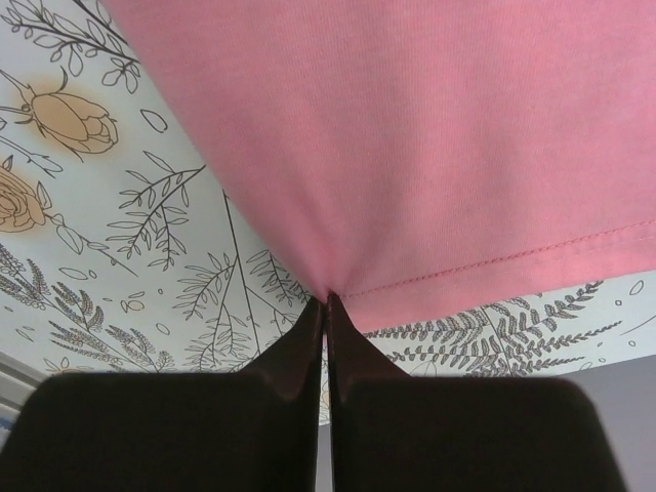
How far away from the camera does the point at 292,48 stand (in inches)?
3.48

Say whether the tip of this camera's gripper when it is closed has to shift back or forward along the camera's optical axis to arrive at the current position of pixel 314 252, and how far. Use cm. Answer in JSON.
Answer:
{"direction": "back", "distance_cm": 2.0}

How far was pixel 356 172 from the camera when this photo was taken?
11.1 centimetres

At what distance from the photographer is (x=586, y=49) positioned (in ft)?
0.294

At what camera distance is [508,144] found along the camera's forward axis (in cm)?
10.5

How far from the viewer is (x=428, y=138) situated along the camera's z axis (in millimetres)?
104

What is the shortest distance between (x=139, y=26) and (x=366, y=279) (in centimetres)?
9.6

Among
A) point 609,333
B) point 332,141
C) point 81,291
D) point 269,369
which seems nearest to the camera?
point 269,369

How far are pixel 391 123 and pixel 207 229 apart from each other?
0.063m

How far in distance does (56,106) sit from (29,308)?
91 millimetres

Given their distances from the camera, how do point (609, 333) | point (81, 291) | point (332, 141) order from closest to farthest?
point (332, 141) → point (81, 291) → point (609, 333)

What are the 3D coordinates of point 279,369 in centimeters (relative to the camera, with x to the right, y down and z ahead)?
(-1.0, 2.4, 8.0)

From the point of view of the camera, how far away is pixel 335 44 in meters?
0.088

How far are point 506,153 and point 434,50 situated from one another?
3.5 cm

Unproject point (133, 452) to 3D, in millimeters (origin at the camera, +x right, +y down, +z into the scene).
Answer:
(-15, 15, 30)

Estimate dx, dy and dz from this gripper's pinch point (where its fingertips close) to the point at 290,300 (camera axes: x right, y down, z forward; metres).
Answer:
(-0.013, 0.000, 0.001)

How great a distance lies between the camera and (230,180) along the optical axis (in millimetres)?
111

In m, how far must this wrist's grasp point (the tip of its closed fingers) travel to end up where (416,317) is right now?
0.036

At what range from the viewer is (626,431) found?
0.804ft

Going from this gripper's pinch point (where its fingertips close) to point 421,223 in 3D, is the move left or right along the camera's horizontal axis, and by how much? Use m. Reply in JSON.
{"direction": "right", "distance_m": 0.030}

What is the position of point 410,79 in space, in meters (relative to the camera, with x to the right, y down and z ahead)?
(0.019, -0.040, 0.094)

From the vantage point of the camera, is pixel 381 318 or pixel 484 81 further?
pixel 381 318

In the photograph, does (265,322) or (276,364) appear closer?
(276,364)

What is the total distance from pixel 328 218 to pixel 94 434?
0.095m

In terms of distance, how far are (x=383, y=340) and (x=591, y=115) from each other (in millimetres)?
110

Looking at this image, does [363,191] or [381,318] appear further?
[381,318]

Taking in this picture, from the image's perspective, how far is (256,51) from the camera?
8.9 cm
